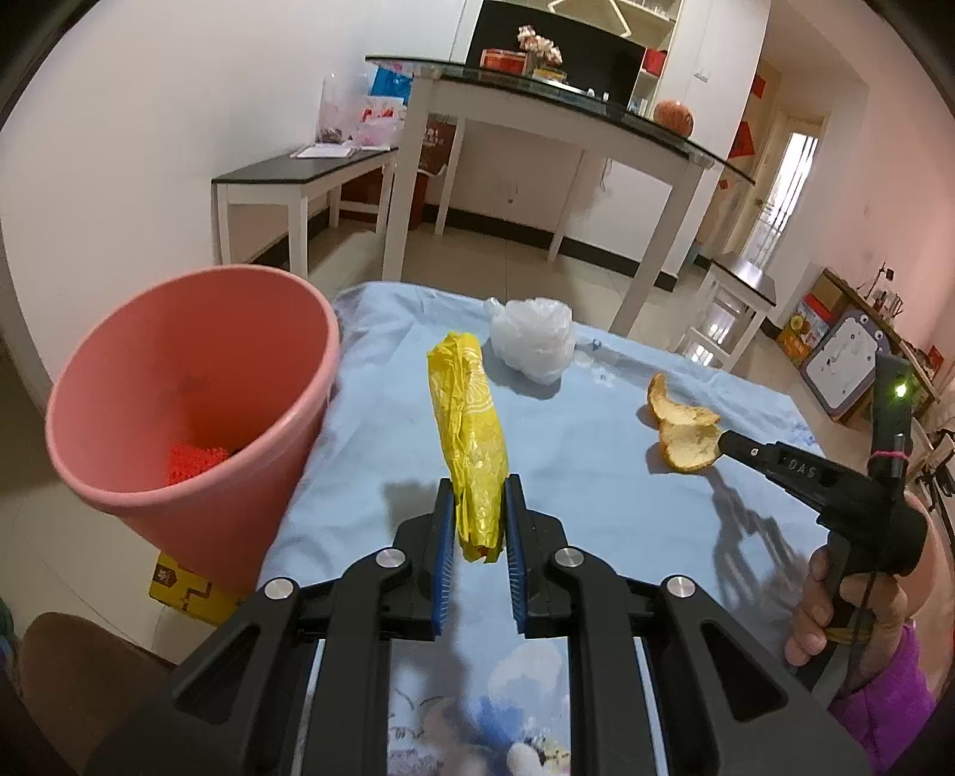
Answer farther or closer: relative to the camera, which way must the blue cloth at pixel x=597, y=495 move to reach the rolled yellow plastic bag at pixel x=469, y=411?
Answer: closer
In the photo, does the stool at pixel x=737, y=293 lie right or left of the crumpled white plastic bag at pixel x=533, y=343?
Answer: right
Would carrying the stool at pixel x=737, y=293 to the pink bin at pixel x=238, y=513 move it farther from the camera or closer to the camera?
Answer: closer
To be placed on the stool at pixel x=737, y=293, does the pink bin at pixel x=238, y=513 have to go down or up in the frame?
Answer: up
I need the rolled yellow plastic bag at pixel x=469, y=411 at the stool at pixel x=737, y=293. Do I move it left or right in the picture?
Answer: right
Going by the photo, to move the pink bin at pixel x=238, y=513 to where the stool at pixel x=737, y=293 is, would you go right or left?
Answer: right
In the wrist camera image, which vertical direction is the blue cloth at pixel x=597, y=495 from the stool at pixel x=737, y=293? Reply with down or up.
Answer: down
